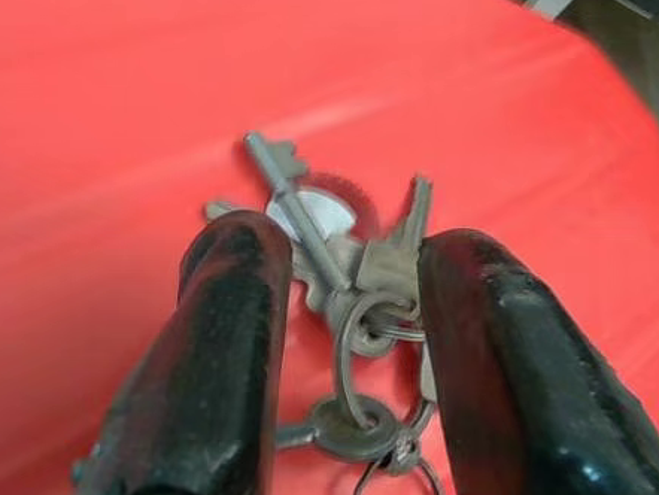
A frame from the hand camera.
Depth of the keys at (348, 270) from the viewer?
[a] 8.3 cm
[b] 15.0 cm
b
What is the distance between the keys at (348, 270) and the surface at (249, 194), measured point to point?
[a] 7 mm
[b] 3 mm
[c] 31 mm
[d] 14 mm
c
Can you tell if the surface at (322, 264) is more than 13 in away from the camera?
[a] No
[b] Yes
a
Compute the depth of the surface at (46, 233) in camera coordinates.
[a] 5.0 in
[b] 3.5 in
a
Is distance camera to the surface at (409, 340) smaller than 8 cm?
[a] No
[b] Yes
a
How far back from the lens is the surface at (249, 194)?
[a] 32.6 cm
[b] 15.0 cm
b
